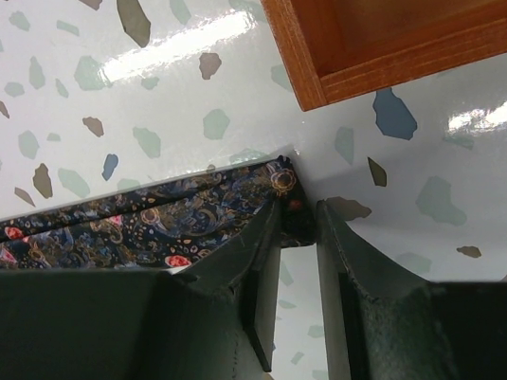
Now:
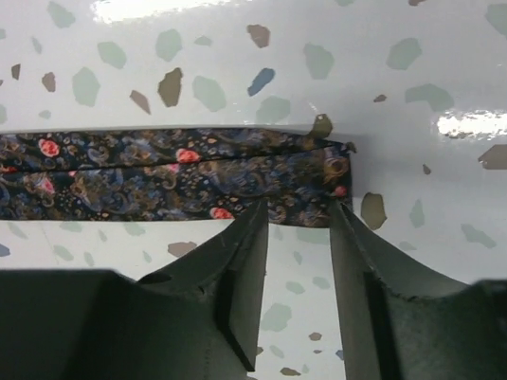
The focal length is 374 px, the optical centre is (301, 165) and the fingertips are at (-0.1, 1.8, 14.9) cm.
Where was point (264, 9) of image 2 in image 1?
[90, 102]
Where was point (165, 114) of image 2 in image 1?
[47, 204]
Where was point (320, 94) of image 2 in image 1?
[160, 170]
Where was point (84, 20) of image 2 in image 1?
out of view
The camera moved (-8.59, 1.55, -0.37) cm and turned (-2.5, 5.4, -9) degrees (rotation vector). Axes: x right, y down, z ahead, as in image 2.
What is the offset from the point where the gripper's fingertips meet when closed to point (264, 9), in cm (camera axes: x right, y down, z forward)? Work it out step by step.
Same point in image 1: (90, 102)
Lens distortion: small
With the camera's turn undone = (90, 102) rotated by (2.5, -5.4, 9) degrees = (53, 43)
Disparity in x = 53 − 264 = -211 px
Pixels from centre = 53 − 301 = -248 px
Depth = (focal length × move right − pixels from centre × move ahead) ÷ disparity = (374 × (-8.59) − (-248) × (-0.37)) ÷ (-211) = (-3212.66 − 91.76) ÷ (-211) = -3304.42 ÷ (-211) = 15.7 cm
Right of the camera = (x − centre x) × depth ÷ focal length = (264 − 301) × 15.7 ÷ 374 = -1.6 cm
Down from the camera = (y − centre y) × depth ÷ focal length = (9 − 165) × 15.7 ÷ 374 = -6.5 cm
Offset = (right, down, depth) − fingertips = (-1.6, -6.5, 15.7) − (-0.1, 1.8, 14.9) = (-1.5, -8.3, 0.8) cm
Between the fingers? no
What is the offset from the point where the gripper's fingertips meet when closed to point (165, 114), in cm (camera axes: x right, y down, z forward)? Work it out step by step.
Same point in image 1: (47, 204)
Lens distortion: small
With the camera's turn undone = (47, 204) rotated by (2.5, -5.4, 9) degrees = (-10, 144)
Disparity in x = -10 − 165 = -175 px
Pixels from centre = -10 − 301 = -311 px
Depth = (focal length × move right − pixels from centre × move ahead) ÷ disparity = (374 × (-8.59) − (-311) × (-0.37)) ÷ (-175) = (-3212.66 − 115.07) ÷ (-175) = -3327.73 ÷ (-175) = 19.0 cm
Right of the camera = (x − centre x) × depth ÷ focal length = (165 − 301) × 19.0 ÷ 374 = -6.9 cm
Down from the camera = (y − centre y) × depth ÷ focal length = (114 − 165) × 19.0 ÷ 374 = -2.6 cm
Offset = (right, down, depth) − fingertips = (-6.9, -2.6, 19.0) − (-0.1, 1.8, 14.9) = (-6.8, -4.4, 4.1) cm
Between the fingers? no
